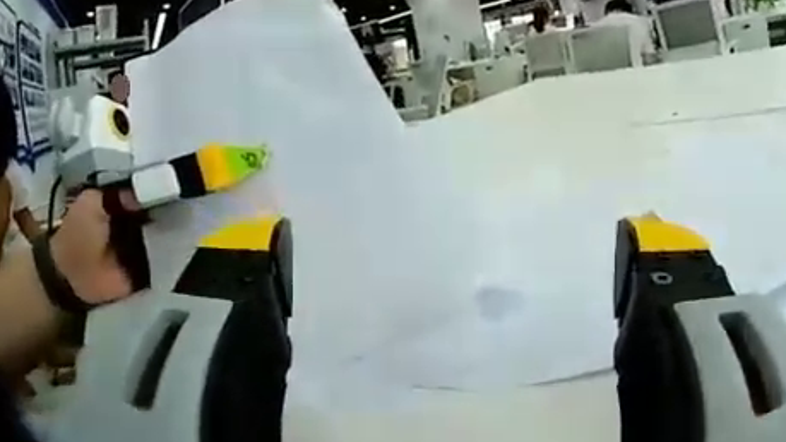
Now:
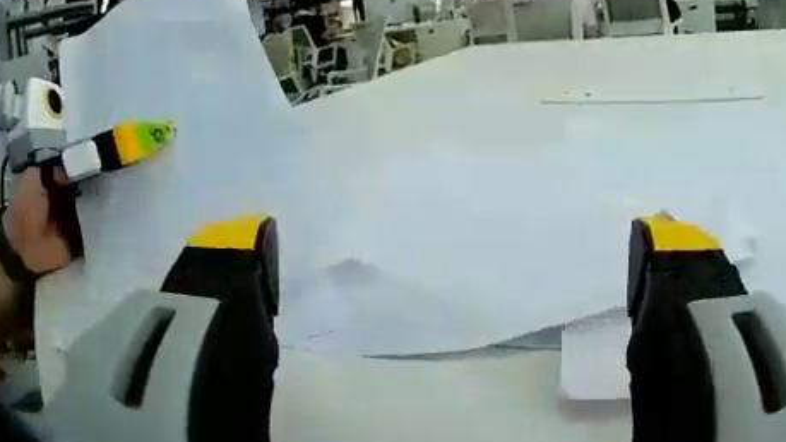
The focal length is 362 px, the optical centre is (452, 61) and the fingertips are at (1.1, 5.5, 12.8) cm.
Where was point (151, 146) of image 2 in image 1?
[242, 171]
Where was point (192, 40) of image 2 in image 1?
[283, 58]
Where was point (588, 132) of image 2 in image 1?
[662, 152]
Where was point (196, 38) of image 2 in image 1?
[287, 57]
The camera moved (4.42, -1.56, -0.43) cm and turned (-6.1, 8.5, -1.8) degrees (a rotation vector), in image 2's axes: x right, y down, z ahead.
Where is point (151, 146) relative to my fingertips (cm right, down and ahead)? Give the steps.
Same point in image 1: (242, 171)
Lens distortion: too large to triangulate
Estimated depth ≈ 18.5 cm
Right of the camera ≈ -21.5 cm
Down from the camera ≈ 6.0 cm
Offset = (right, down, depth) − fingertips = (-21.5, 6.0, 18.5) − (1.1, 5.5, 12.8) = (-22.6, 0.5, 5.7) cm
Between the fingers? no
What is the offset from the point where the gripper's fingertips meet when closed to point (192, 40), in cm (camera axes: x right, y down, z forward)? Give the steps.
Same point in image 1: (283, 58)
Lens distortion: too large to triangulate
Estimated depth ≈ 24.5 cm
Right of the camera ≈ -21.8 cm
Down from the camera ≈ -1.8 cm
Offset = (right, down, depth) − fingertips = (-21.8, -1.8, 24.5) − (1.1, 5.5, 12.8) = (-22.9, -7.3, 11.7) cm
Between the fingers? no
